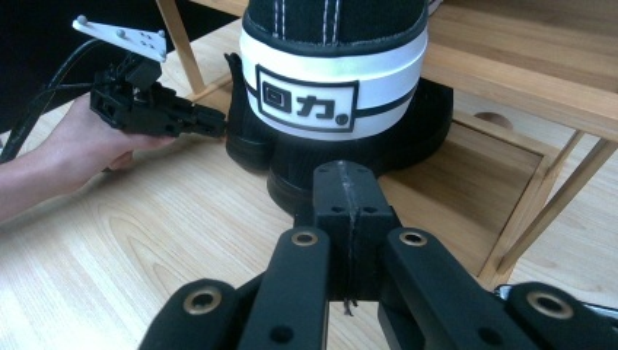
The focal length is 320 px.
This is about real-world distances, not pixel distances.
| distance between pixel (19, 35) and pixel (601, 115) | 131.7 cm. |
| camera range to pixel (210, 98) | 47.6 cm. |
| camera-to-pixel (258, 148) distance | 33.4 cm. |
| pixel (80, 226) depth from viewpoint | 34.0 cm. |
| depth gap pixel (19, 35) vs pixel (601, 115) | 80.7 cm. |
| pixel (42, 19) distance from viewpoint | 94.6 cm. |
